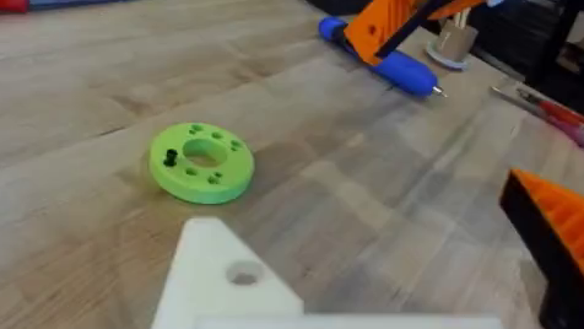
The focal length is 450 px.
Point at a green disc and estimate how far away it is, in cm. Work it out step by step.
Location: (201, 165)
Edges: (150, 163), (253, 163)
Apparent size = 253 - 150 = 103 px
Actual size ~ 8.6 cm
Distance from the camera = focal length * actual size / apparent size = 450 * 8.6 / 103 = 37.6 cm
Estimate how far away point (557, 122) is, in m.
0.743
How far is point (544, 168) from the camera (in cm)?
61.2
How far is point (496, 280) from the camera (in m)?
0.407
